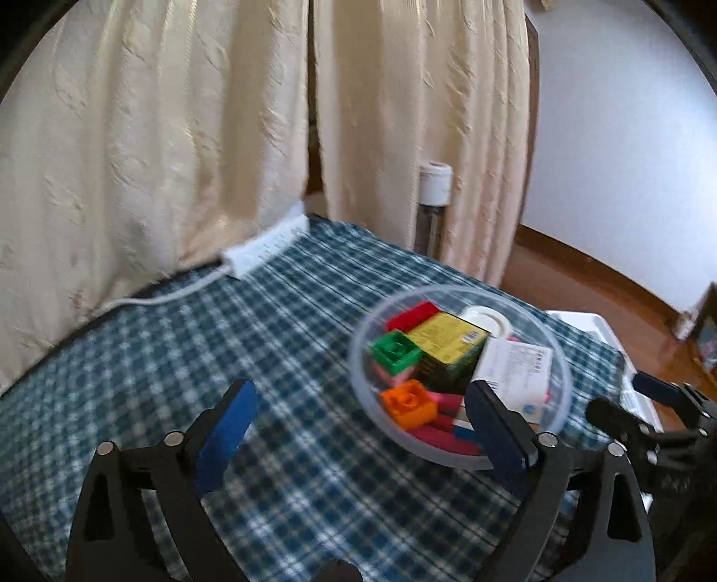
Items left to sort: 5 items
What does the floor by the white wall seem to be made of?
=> Brown wood
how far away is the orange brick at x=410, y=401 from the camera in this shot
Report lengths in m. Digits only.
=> 0.201
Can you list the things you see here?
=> I see a round clear container holding toy bricks and small boxes, a checked tablecloth, pale curtains, a white power strip with a cable, and dark gripper parts.
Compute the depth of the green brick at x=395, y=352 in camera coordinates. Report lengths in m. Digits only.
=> 0.246
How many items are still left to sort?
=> There are 5 items left to sort.
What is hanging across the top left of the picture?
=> Curtain
